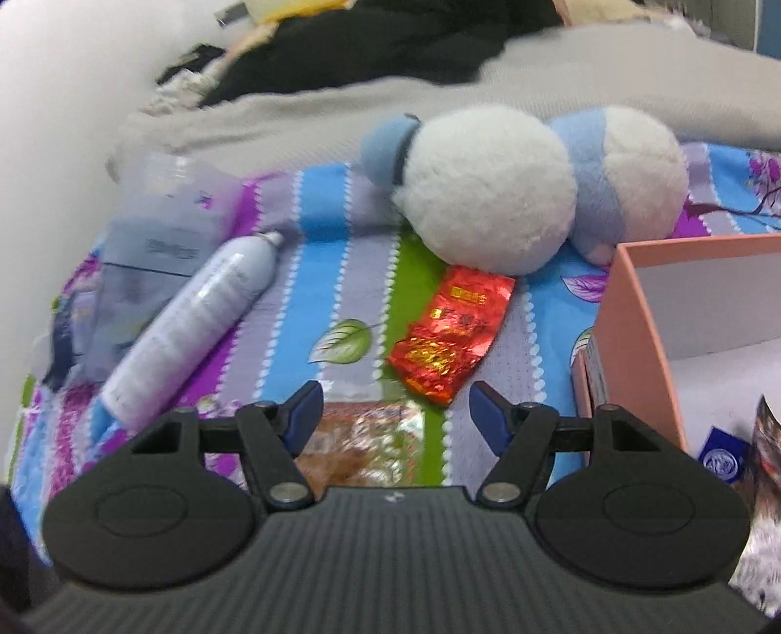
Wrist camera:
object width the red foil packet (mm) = 54
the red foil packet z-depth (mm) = 243
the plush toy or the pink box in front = pink box
